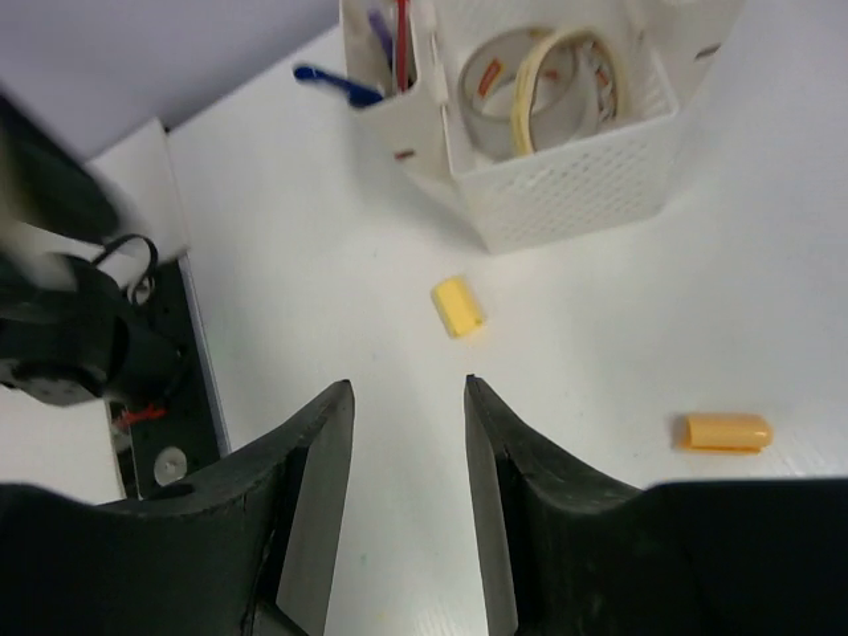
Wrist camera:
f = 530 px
Q1. What is the projected distance from the fingertips to the yellow cap seen at (740, 433) along the approach direction?
A1. Around 49 mm to go.

Q2. Is the blue pen seen at (361, 96) still farther away than 130 mm along the line the tool tip is pointing? Write 1 for yes and 0 for no.
A2. 1

Q3. How far to the side of the end effector does the blue pen seen at (361, 96) lie?
A3. It's 31 mm to the left.

